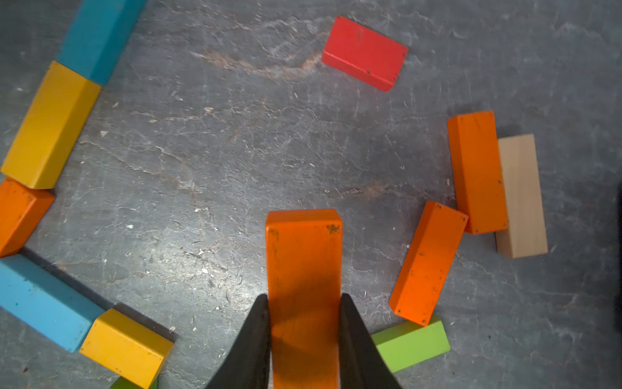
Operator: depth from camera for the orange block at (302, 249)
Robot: 3.2 inches
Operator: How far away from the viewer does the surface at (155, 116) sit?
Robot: 7.3 inches
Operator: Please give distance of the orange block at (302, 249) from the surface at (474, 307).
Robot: 7.9 inches
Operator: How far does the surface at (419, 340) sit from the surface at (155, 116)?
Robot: 11.1 inches
